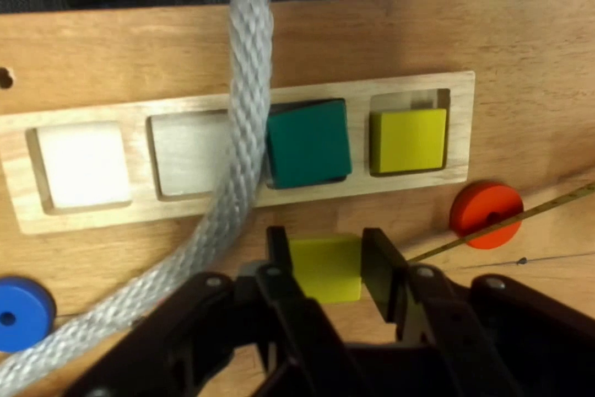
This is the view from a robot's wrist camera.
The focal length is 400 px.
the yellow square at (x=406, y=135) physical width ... 3.5 centimetres
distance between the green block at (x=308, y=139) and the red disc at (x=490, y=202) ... 10.9 centimetres
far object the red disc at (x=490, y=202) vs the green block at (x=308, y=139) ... the red disc
